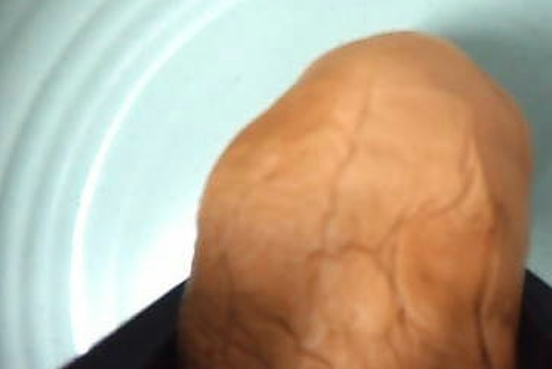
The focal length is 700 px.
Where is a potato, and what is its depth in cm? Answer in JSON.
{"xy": [350, 311], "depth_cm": 8.0}
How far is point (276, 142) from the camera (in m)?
0.090
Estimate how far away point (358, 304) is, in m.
0.080
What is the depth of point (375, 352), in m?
0.079
